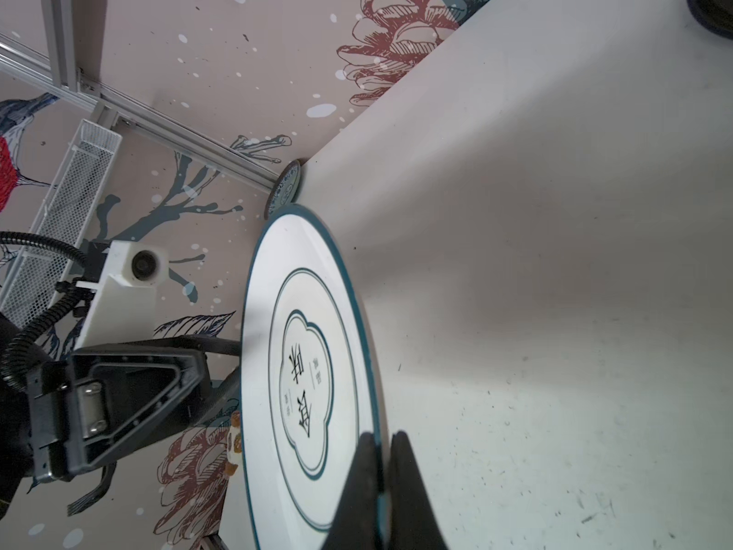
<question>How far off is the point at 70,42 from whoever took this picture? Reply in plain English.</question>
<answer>Seen from the camera, the point at 70,42 lies at a depth of 486 mm.</answer>
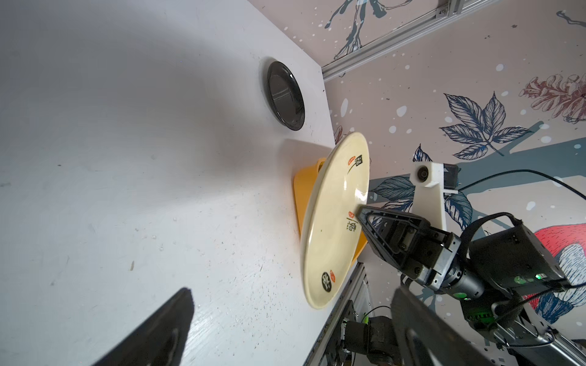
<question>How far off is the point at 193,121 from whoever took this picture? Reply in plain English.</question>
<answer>Seen from the camera, the point at 193,121 lies at a depth of 282 mm.</answer>
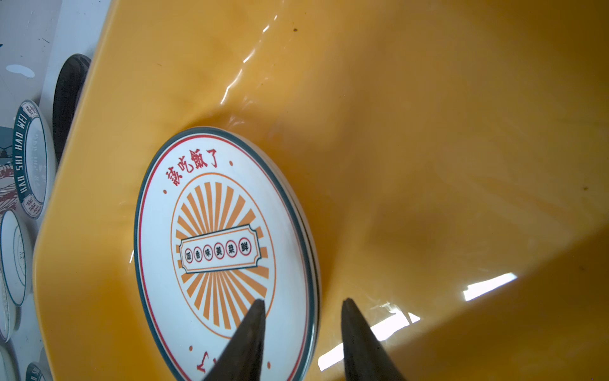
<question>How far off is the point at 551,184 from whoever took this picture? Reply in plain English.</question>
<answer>Seen from the camera, the point at 551,184 lies at a depth of 85 mm.</answer>
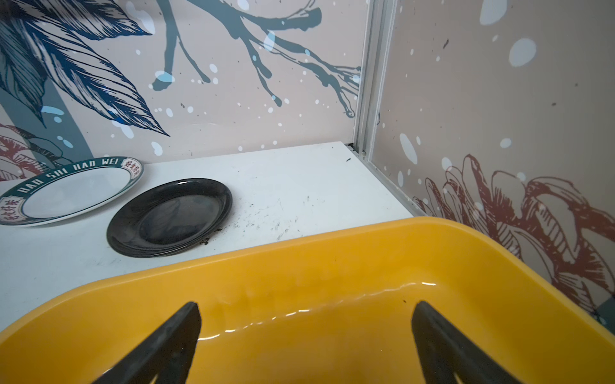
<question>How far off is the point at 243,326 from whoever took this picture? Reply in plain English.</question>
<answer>Seen from the camera, the point at 243,326 lies at a depth of 187 mm.</answer>
